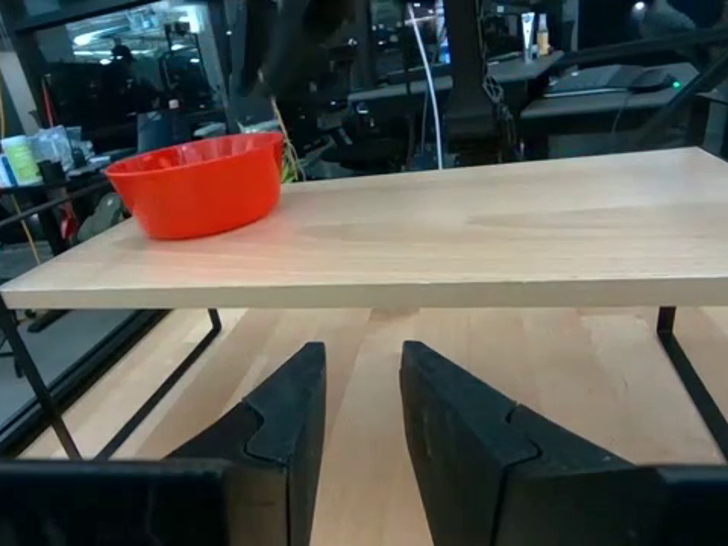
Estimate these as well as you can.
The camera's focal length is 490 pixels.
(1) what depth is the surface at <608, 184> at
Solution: 29.4 cm
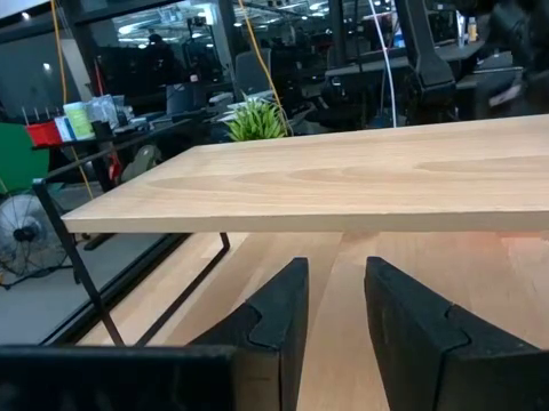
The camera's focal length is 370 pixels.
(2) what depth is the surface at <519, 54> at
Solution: 41.4 cm
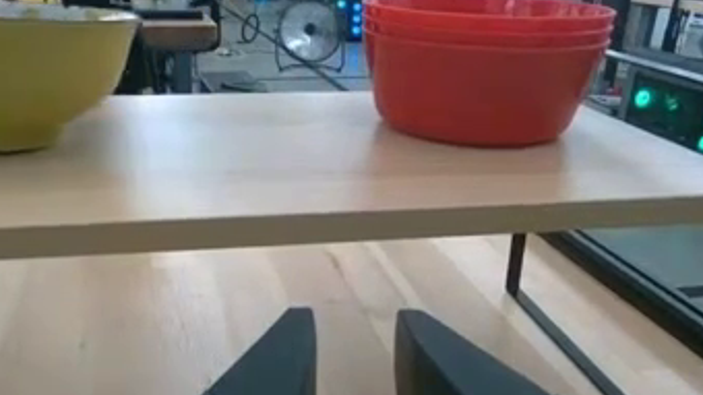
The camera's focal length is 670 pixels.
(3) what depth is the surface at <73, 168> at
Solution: 26.9 cm
